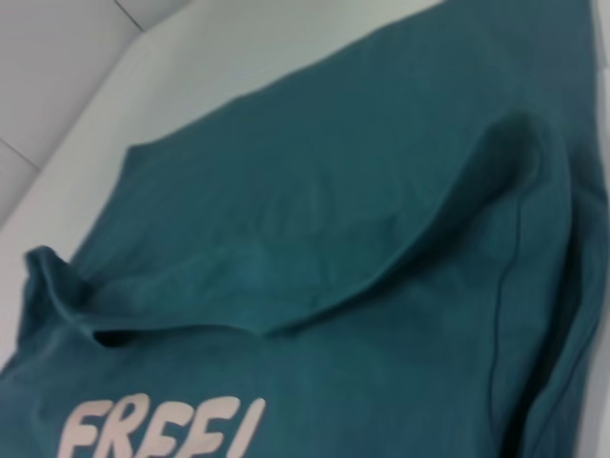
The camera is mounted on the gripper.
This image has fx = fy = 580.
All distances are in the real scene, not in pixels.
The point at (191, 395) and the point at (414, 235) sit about 6.7 inches from each other.
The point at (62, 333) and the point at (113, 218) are 6.1 inches apart.
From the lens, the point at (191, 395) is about 14.2 inches away.
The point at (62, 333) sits 20.5 inches from the camera.
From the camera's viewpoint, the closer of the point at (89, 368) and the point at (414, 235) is the point at (414, 235).
